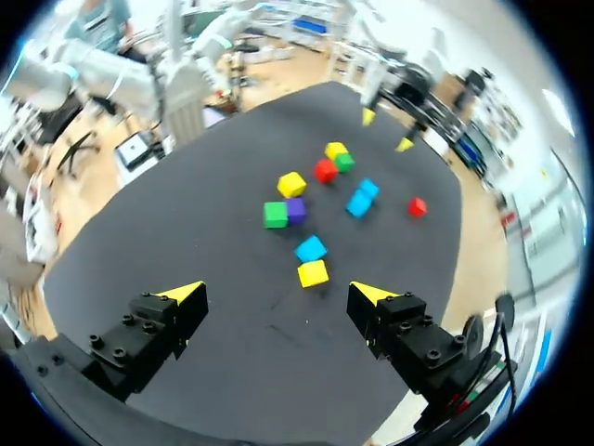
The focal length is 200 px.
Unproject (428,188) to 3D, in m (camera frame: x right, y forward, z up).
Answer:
(0.422, 0.457, 0.082)

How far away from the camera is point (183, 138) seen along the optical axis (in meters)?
0.64

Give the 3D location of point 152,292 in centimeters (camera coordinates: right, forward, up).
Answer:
(-19.3, 22.5, -11.2)

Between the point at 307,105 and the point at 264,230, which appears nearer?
the point at 264,230

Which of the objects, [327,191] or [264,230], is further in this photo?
[327,191]

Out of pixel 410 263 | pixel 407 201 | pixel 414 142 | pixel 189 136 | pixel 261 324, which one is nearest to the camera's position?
pixel 261 324

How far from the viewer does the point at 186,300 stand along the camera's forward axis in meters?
0.08

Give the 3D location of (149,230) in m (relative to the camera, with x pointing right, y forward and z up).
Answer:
(-0.217, 0.264, -0.024)

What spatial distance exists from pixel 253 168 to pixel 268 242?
0.15 metres

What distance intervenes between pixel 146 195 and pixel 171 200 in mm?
56

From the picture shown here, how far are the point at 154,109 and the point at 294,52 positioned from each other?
3.89 metres

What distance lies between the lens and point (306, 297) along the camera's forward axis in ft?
0.89

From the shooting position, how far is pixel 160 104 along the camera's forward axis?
433 millimetres

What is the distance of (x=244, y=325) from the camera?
0.24 metres

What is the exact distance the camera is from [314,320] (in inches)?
10.14

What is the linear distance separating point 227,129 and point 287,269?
0.32 meters

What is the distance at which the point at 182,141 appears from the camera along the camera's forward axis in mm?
644

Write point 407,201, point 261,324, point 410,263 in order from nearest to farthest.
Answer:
point 261,324
point 410,263
point 407,201

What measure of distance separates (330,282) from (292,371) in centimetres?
15.2

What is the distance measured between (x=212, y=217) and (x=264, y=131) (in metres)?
0.24

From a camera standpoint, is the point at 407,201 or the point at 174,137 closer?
the point at 407,201

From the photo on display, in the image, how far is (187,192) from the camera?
0.31 m

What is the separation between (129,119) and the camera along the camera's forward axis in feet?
4.19
